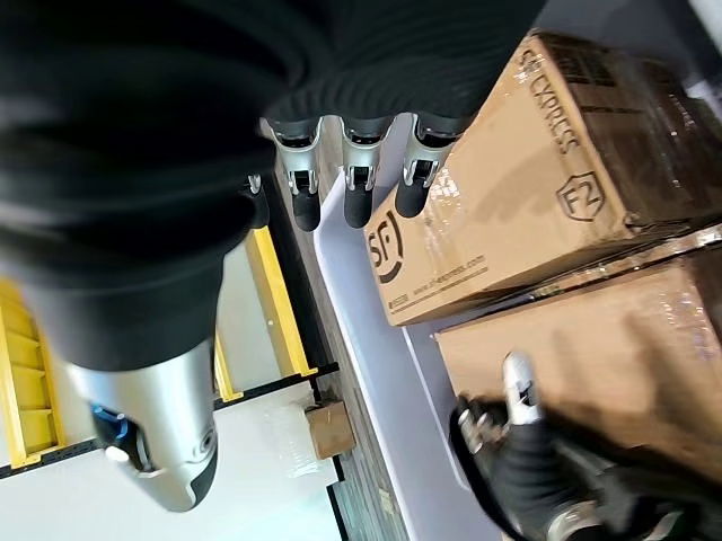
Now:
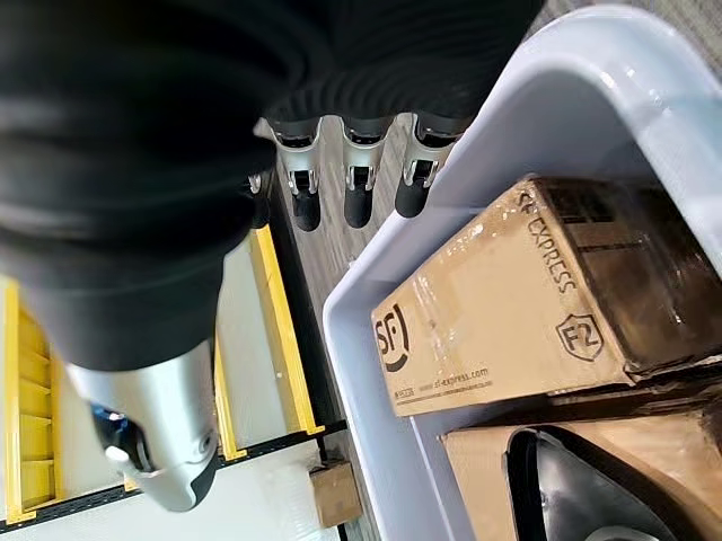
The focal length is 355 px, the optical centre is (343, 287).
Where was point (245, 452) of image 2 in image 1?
[241, 394]
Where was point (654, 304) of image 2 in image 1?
[654, 167]
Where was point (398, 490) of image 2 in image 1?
[393, 397]
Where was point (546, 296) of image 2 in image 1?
[547, 163]
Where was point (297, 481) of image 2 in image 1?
[293, 419]
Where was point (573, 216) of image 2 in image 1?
[577, 77]
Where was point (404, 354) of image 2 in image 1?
[398, 261]
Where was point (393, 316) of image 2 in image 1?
[386, 224]
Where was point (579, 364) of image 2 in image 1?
[578, 227]
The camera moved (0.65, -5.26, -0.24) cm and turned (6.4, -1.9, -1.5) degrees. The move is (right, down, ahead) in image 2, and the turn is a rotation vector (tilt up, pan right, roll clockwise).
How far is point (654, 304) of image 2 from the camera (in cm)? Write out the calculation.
Same point in image 1: (654, 167)
Lens distortion: small
With the camera's turn undone = (654, 167) rotated by (-6.4, 1.9, 1.5) degrees = (668, 215)
Shift in y = 215 − 304 = -89 px
Pixels from centre = 215 − 287 = -72 px
Depth = (focal length × move down − pixels from centre × move ahead) ÷ shift = (355 × (-5.26) − (-72) × (-0.24)) ÷ (-89) = (-1867.3 − 17.28) ÷ (-89) = -1884.58 ÷ (-89) = 21.2 cm
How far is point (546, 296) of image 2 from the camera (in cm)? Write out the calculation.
Same point in image 1: (547, 163)
Lens distortion: small
With the camera's turn undone = (547, 163) rotated by (-6.4, 1.9, 1.5) degrees = (559, 209)
Shift in y = 209 − 296 = -87 px
Pixels from centre = 209 − 287 = -78 px
Depth = (focal length × move down − pixels from centre × move ahead) ÷ shift = (355 × (-5.26) − (-78) × (-0.24)) ÷ (-87) = (-1867.3 − 18.72) ÷ (-87) = -1886.02 ÷ (-87) = 21.7 cm
